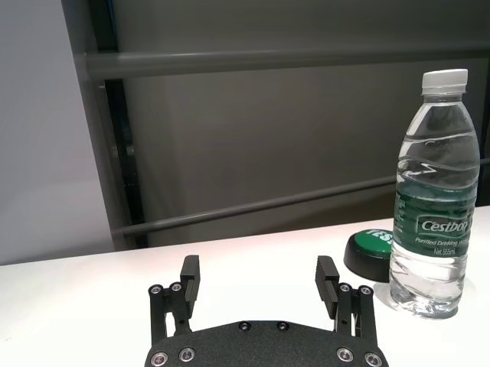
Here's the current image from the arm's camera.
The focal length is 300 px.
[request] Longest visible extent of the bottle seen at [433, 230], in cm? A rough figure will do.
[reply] Around 22 cm.
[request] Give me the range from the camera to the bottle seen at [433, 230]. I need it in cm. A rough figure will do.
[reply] Around 25 cm.
